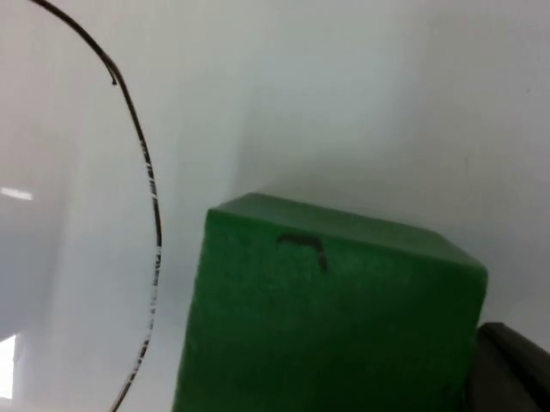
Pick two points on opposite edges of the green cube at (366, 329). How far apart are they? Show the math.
Physical size ≈ 5.0 cm
Edges: (192, 298), (471, 348)
Size in pixels = √((471 − 192)² + (348 − 298)²) = 283 px
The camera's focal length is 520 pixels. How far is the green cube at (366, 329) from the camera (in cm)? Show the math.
Distance = focal length × physical size / size in pixels = 520 × 5.0 / 283 = 9.2 cm
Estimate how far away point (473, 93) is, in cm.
13.5
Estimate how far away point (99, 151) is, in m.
0.149
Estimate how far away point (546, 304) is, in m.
0.138
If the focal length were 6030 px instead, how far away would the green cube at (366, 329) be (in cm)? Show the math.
Distance = focal length × physical size / size in pixels = 6030 × 5.0 / 283 = 106.5 cm
